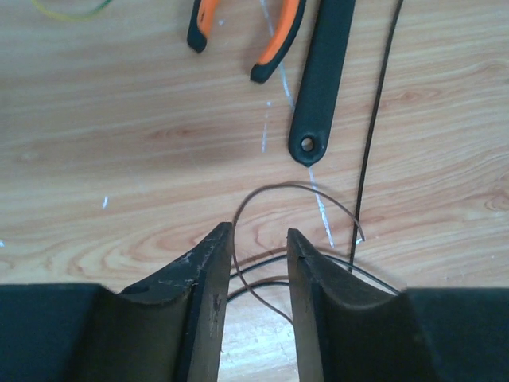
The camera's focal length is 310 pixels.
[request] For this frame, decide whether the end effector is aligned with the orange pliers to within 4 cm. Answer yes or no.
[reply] no
